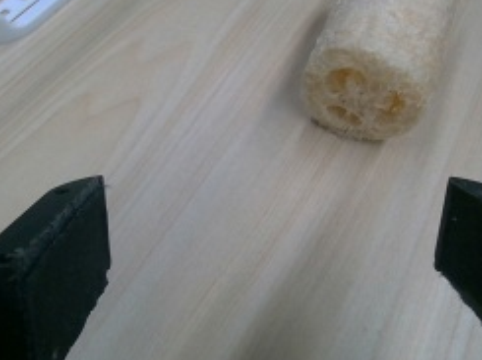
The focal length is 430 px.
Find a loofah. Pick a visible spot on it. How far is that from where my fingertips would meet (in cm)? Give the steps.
Where the fingertips would meet: at (274, 197), depth ≈ 11.2 cm
Loofah: at (380, 34), depth ≈ 14.8 cm
Forward = object depth − fingertip depth = 14.8 − 11.2 = 3.6 cm
Right of the fingertips ≈ 4.0 cm
Down from the fingertips ≈ -5.5 cm
Total distance = √(forward² + right² + down²) = √(3.6² + 4.0² + (-5.5)²) = 7.7 cm
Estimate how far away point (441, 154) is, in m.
0.18
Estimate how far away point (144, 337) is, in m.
0.14
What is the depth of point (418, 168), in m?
0.18
